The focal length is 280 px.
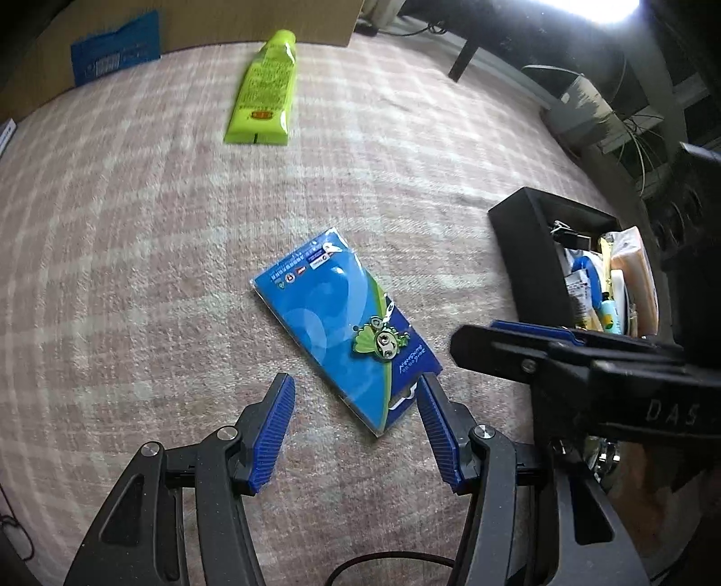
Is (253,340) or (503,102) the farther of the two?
(503,102)

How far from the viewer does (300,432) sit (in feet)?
0.365

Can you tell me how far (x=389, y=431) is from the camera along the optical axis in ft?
0.409

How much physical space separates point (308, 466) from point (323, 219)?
12.0cm

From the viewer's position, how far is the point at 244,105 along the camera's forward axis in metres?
0.125

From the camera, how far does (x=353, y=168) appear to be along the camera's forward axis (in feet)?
0.488

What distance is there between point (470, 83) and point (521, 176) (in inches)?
6.03

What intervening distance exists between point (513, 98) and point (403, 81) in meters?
0.247

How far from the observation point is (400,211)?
153 mm

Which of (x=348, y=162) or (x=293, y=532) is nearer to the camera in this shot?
(x=293, y=532)

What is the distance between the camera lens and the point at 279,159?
0.134 m

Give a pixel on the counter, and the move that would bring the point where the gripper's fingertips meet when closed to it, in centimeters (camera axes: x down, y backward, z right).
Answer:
(135,271), offset (-5.0, 3.3, -10.5)

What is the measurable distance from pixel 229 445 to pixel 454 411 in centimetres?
7.3

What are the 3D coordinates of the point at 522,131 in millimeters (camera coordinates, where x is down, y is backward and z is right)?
(-222, -258, 212)

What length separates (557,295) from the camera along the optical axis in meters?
0.160

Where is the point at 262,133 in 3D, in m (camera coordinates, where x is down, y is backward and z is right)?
(-0.098, -0.130, -0.055)

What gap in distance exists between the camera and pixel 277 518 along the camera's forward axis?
9.7 centimetres
